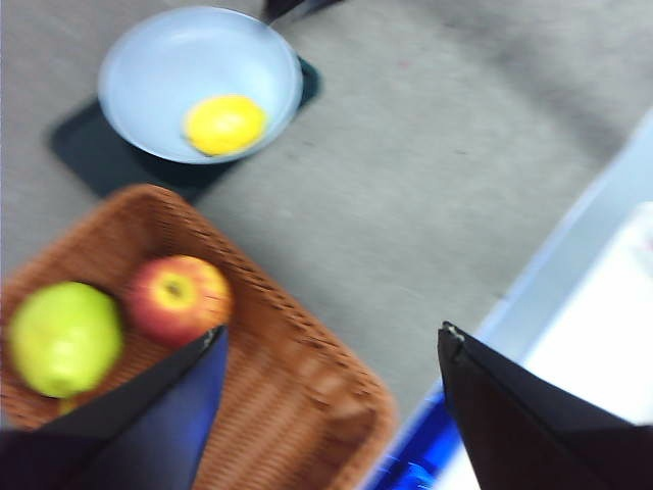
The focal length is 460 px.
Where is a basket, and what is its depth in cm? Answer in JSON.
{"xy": [297, 407], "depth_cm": 38.8}
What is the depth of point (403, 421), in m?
0.39
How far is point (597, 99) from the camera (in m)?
0.55
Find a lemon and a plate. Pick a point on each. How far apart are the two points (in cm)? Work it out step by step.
Lemon: pixel (224, 123), depth ≈ 44.3 cm
Plate: pixel (164, 72), depth ≈ 53.1 cm
Gap in the image plane ≈ 12.0 cm
Depth gap = 53.1 - 44.3 = 8.8 cm
Distance = √(gap in the image plane² + depth gap²) = √(12.0² + 8.8²) = 14.9 cm
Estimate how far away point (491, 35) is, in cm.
58.5
